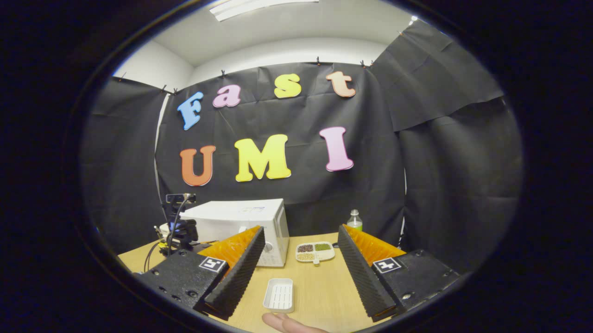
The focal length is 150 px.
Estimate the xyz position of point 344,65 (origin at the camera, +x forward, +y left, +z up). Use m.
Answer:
(0.847, -0.372, 0.942)

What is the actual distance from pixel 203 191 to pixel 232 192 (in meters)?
0.219

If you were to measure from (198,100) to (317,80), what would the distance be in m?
0.920

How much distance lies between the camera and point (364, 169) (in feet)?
2.678

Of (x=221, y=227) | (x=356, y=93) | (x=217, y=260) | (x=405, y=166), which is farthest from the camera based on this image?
(x=356, y=93)

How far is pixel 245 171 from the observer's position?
0.861m

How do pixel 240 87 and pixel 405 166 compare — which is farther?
pixel 240 87

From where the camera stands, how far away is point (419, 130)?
21.51 inches

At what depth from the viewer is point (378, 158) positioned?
31.17 inches

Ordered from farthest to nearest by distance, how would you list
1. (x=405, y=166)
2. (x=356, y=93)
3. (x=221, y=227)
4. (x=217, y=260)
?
(x=356, y=93) > (x=405, y=166) > (x=221, y=227) > (x=217, y=260)

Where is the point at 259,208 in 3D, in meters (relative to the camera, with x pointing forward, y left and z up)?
(0.565, 0.153, -0.177)

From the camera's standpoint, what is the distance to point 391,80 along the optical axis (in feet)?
2.088

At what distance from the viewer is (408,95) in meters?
0.545

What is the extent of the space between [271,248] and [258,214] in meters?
0.140

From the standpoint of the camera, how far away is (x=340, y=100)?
846 mm

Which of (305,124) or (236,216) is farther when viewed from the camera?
(305,124)

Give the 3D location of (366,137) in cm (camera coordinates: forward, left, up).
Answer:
(82.2, -42.2, 22.8)

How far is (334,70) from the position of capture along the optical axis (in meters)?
0.855

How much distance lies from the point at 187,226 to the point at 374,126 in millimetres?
1031

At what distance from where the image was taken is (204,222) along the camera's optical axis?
1.375 feet

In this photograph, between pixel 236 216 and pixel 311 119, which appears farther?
pixel 311 119

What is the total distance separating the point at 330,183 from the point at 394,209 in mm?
470

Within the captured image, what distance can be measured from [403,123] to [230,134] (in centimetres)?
108.6
